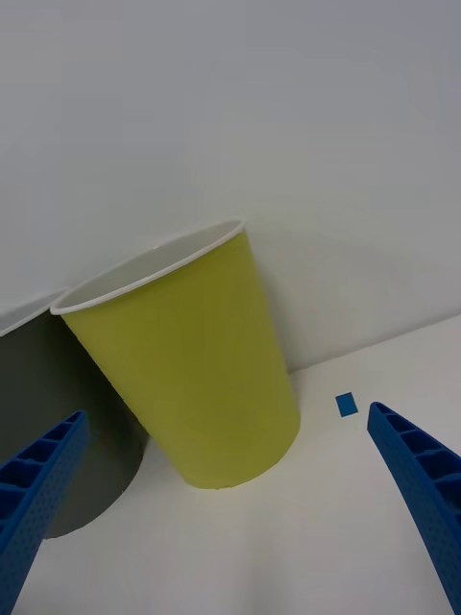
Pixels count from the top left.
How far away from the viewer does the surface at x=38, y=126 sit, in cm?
43.0 cm.
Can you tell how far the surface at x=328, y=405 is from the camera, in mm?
427 mm.
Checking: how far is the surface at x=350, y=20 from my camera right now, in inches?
14.7 in.
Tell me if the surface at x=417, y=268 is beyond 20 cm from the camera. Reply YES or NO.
YES.
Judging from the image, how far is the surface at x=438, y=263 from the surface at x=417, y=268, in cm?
2.6 cm.
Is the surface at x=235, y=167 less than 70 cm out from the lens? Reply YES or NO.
YES.
